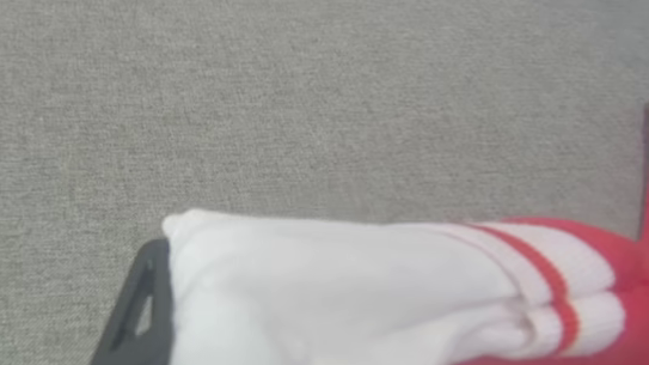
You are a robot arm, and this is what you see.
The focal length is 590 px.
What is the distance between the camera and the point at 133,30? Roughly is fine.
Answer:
Somewhere near 0.26 metres.
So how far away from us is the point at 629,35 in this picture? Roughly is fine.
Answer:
About 0.37 metres.
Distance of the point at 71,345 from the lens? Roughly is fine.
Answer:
0.16 metres.
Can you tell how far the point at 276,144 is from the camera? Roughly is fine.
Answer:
Roughly 0.24 metres from the viewpoint.
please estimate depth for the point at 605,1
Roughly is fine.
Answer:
It's 0.40 metres away.
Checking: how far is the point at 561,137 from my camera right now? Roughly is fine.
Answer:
It's about 0.28 metres away.
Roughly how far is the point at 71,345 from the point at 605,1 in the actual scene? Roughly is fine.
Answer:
My estimate is 0.38 metres.
